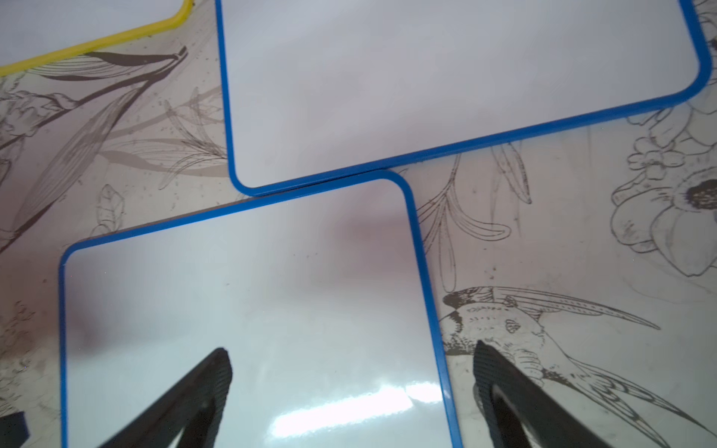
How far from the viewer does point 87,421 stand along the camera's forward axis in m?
0.202

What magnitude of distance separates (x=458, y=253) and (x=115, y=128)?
302 mm

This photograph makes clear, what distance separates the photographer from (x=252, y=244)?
0.614 feet

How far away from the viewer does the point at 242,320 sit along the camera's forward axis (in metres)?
0.183

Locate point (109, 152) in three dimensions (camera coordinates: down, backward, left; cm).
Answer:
(-5.6, -22.3, 21.5)

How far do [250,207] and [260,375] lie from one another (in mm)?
112

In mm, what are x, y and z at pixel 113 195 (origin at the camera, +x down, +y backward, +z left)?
(-20, -218, 207)

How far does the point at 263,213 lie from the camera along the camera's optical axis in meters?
0.188

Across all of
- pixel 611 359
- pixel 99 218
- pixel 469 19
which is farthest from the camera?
pixel 99 218

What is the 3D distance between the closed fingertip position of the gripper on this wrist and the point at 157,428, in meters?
0.059

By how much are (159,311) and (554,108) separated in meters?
0.309

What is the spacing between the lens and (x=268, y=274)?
182mm

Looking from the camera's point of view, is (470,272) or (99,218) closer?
(470,272)

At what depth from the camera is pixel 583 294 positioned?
144mm

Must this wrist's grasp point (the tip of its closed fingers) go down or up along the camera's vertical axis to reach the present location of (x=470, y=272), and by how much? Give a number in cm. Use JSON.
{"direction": "up", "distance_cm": 2.0}

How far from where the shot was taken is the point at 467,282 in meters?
0.156

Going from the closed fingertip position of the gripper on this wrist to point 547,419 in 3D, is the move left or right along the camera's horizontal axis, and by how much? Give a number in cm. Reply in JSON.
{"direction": "right", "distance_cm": 4.8}

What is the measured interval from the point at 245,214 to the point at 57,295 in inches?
7.51

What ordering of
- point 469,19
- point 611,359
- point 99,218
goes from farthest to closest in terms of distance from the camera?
1. point 99,218
2. point 469,19
3. point 611,359

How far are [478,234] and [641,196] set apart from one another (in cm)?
8.9

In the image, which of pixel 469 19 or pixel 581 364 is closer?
pixel 581 364

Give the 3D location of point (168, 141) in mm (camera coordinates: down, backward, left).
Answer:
(-61, -212, 154)

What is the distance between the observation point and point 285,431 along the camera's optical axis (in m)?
0.170

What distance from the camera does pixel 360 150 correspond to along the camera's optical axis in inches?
6.98

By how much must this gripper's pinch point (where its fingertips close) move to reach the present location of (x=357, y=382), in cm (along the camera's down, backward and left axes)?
(4.8, -6.8, -0.3)

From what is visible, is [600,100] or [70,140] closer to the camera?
[600,100]

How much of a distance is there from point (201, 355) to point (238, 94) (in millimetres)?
189
